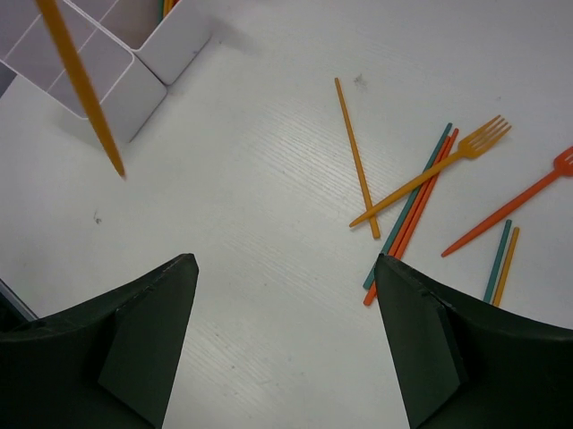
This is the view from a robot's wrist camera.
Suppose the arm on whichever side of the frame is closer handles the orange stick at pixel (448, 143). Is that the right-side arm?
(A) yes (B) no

(A) yes

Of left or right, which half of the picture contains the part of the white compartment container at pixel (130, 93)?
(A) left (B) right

(A) left

